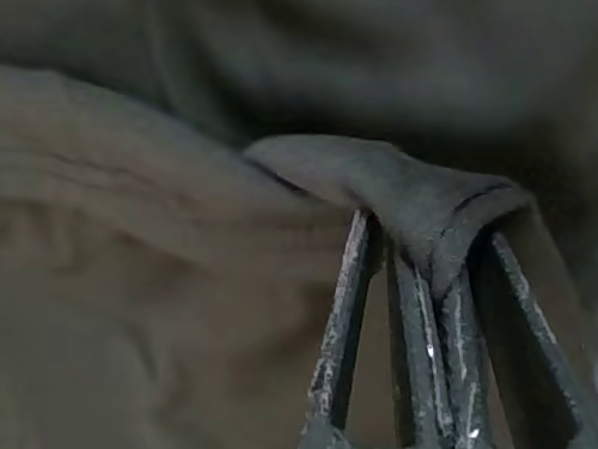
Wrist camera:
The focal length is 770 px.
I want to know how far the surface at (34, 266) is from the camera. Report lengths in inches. 9.9 inches
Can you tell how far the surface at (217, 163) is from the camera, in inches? 7.6 inches
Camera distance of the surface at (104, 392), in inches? 10.0 inches
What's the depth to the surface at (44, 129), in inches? 8.7 inches
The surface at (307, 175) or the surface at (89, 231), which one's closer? the surface at (307, 175)
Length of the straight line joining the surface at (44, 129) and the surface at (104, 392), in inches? 3.4 inches
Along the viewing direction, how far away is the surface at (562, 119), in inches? 6.8 inches
